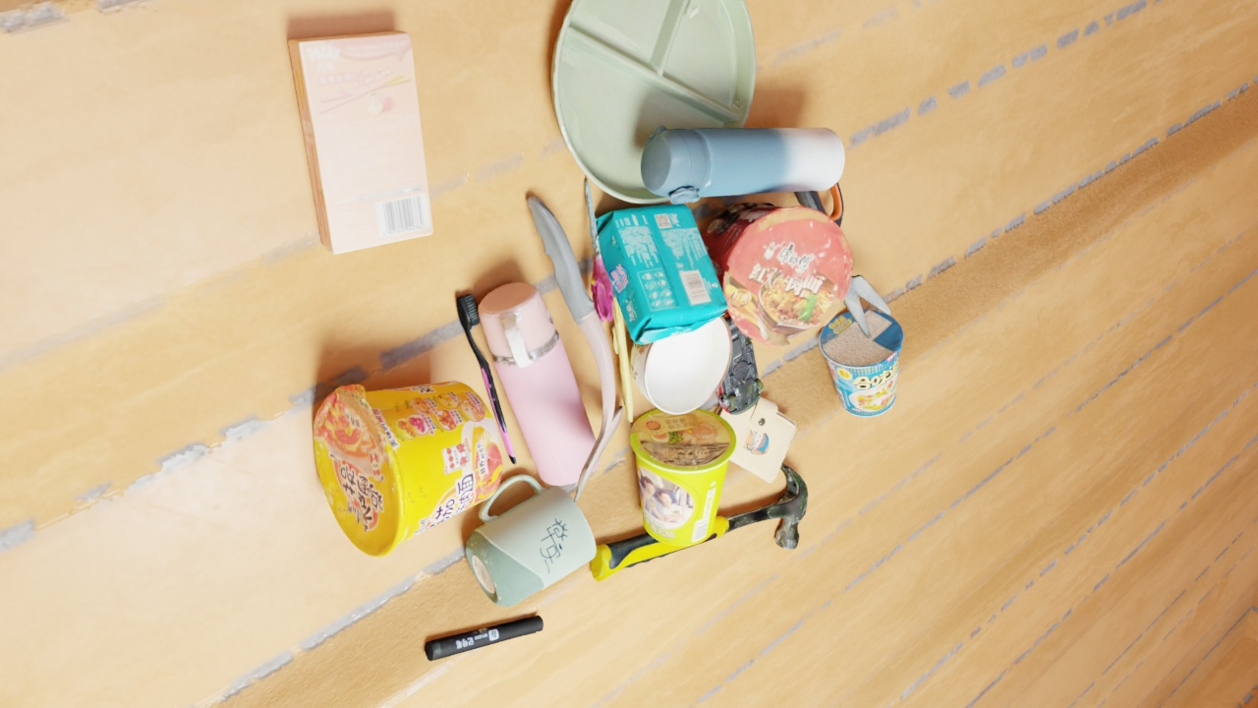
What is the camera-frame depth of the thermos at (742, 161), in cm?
85.7
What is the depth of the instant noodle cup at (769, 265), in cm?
90.9
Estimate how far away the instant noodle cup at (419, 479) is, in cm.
74.9
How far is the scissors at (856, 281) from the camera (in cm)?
101.4
